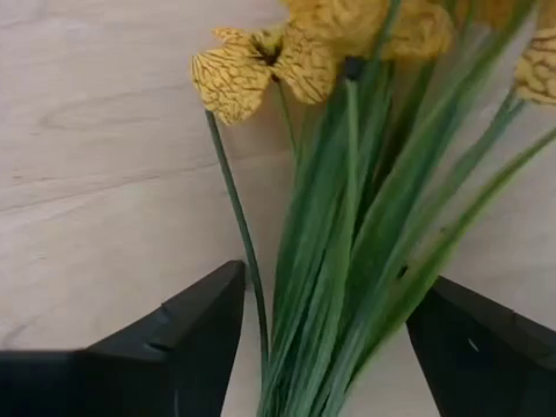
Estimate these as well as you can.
The camera is separated from the spot at 469,78 by 0.09 m.
The distance from the camera to the spot at 524,232 is 0.10 m.
Weighing the spot at 459,305 against the spot at 456,202 for camera distance, the nearer is the spot at 459,305.
